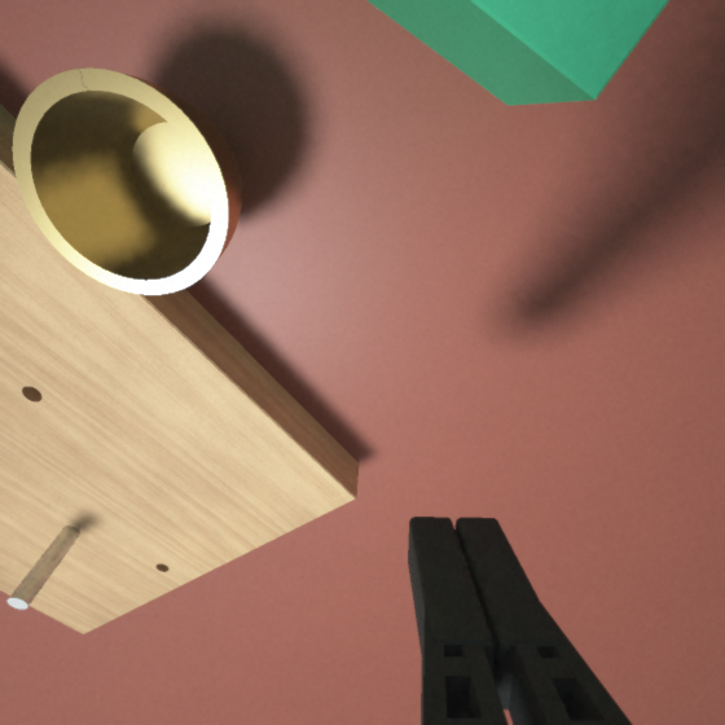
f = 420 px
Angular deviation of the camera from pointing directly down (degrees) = 31°
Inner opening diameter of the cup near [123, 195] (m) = 0.04 m
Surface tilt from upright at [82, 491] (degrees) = 90°
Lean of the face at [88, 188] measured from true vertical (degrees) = 12°
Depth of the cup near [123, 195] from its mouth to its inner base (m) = 0.03 m
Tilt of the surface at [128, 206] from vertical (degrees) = 18°
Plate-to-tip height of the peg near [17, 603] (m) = 0.03 m
